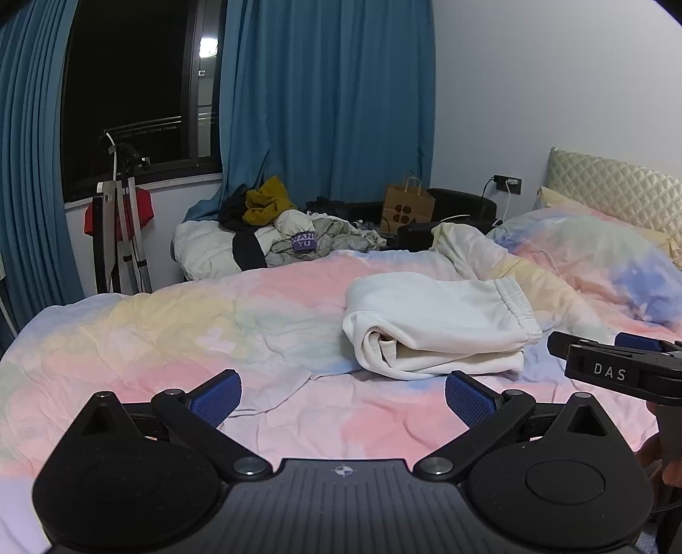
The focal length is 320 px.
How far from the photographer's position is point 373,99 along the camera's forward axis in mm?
1772

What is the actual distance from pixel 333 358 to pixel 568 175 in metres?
1.368

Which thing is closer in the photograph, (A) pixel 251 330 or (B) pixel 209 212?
(A) pixel 251 330

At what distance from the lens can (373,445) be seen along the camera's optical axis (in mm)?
349

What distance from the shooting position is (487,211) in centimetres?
168.4

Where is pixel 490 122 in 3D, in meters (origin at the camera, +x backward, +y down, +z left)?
(-1.570, -1.060, -0.871)

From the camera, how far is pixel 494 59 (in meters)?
1.368

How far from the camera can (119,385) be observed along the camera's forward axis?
394 millimetres

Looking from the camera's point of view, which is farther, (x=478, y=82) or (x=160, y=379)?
(x=478, y=82)

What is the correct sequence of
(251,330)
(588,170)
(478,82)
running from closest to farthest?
(251,330) → (588,170) → (478,82)

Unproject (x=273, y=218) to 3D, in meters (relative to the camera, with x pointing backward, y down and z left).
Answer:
(-1.355, -0.349, 0.319)

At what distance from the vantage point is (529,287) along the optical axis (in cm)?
69.3

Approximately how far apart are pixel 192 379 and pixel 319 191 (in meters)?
1.618

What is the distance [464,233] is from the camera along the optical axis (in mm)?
982

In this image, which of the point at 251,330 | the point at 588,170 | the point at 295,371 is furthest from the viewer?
the point at 588,170

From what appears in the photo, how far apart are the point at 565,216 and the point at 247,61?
1.654 m

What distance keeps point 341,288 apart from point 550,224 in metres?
0.691

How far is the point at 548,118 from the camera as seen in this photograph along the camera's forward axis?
1206mm

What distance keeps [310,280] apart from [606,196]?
125.9 cm

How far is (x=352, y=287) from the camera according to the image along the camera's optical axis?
634mm

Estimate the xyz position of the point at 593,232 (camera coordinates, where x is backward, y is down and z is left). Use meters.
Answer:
(-0.707, -0.189, -0.719)

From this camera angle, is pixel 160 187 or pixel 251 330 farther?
pixel 160 187

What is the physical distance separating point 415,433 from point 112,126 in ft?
6.635
